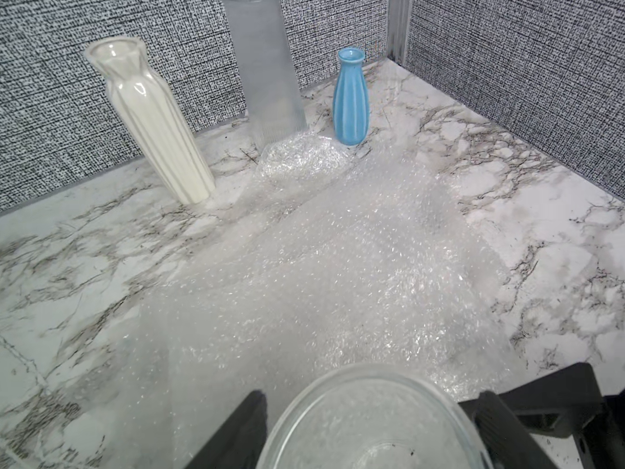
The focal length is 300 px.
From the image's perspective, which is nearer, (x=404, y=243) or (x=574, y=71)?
(x=404, y=243)

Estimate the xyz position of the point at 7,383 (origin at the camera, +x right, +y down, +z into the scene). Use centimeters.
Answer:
(-28.5, 13.3, 34.5)

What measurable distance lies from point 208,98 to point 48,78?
197 mm

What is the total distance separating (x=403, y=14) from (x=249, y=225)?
544mm

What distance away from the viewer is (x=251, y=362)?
316 millimetres

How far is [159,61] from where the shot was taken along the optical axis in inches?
20.08

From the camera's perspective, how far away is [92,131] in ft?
1.701

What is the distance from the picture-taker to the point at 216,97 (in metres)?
0.578

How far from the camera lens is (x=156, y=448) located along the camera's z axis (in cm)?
29.0

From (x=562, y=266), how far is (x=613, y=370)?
115 millimetres

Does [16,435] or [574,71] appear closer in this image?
[16,435]

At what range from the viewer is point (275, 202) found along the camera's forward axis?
435 millimetres

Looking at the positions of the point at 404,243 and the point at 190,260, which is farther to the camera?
the point at 190,260

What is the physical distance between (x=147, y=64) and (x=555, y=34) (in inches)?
21.67

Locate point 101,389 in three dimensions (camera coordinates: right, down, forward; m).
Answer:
(-0.196, 0.138, 0.327)

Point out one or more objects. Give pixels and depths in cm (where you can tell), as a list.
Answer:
- little blue vase (350,99): 44.1 cm
- smaller crumpled wad (302,158): 47.9 cm
- big clear bubbly sheet (343,265)
- cream ribbed vase (152,115): 36.1 cm
- frosted tall cylinder (264,62): 40.9 cm

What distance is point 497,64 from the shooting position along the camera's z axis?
497mm

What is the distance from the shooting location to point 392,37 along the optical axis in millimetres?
671
